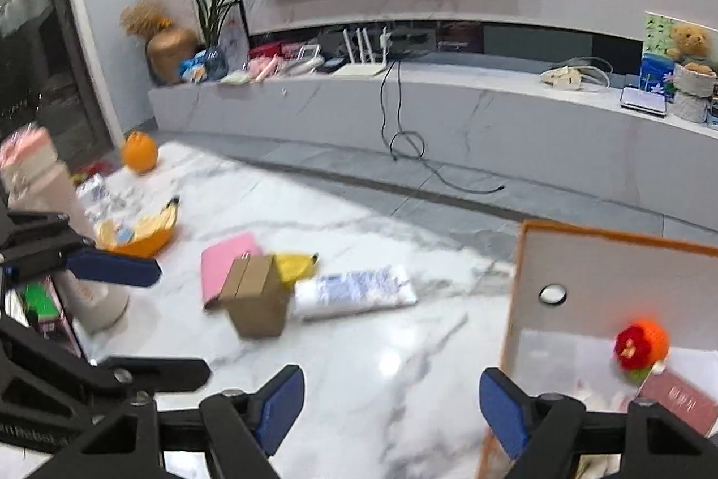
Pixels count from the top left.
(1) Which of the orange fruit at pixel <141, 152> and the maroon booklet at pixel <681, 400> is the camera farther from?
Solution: Farther: the orange fruit
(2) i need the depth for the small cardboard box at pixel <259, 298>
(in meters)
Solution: The depth is 0.360m.
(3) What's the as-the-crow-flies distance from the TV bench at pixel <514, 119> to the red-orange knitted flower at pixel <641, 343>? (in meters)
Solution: My estimate is 1.121m.
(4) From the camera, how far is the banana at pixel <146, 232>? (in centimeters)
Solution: Its depth is about 53.5cm.
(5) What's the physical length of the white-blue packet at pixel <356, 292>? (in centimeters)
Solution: It measures roughly 12.0cm.
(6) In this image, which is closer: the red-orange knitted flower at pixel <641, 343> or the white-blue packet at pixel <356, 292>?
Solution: The red-orange knitted flower is closer to the camera.
